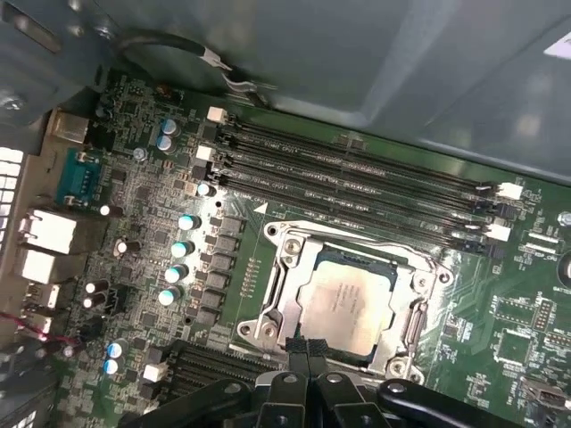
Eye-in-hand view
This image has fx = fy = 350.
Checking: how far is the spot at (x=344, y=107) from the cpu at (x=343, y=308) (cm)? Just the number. 10.3
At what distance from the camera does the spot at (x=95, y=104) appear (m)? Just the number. 0.196
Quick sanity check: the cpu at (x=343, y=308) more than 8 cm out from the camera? Yes
